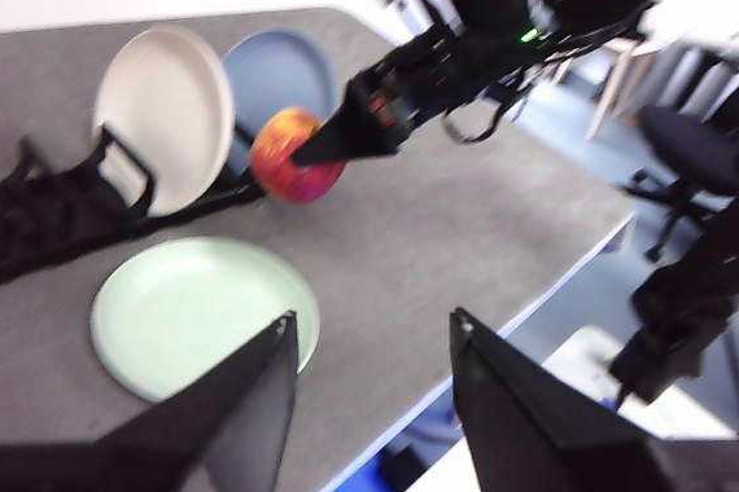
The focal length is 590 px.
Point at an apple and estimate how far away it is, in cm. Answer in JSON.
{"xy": [285, 153], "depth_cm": 52.8}
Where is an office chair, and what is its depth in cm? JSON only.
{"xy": [703, 152], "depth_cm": 223.2}
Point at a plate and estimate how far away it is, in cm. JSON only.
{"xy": [204, 313], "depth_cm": 57.9}
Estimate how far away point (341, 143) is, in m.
0.505
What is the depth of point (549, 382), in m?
0.096
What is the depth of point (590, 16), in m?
0.420
